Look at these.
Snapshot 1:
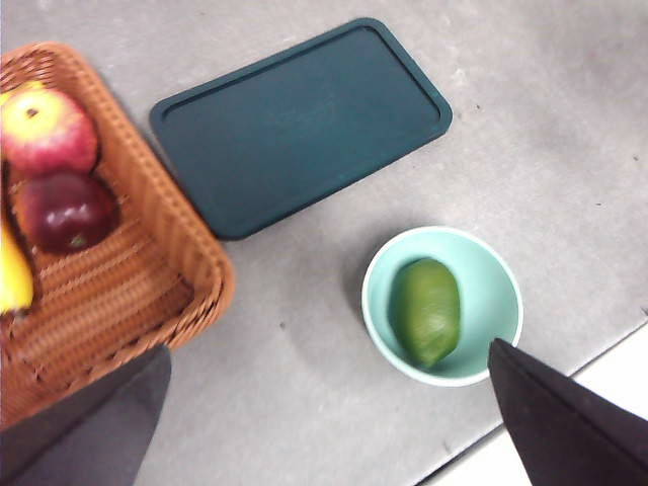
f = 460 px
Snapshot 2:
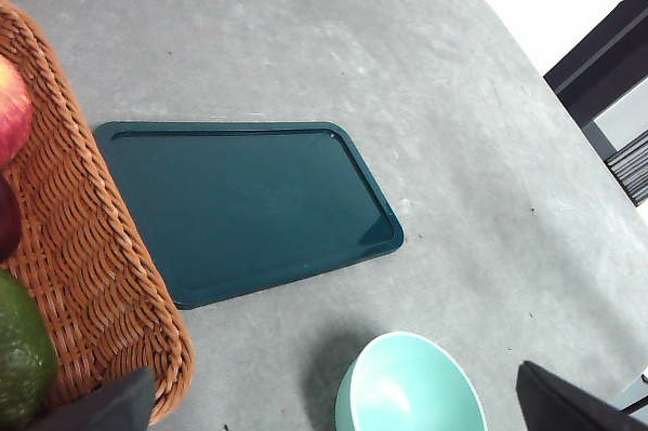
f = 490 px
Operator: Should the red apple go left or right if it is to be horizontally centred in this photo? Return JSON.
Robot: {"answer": "right"}
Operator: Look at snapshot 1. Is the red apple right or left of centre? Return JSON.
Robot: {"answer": "left"}
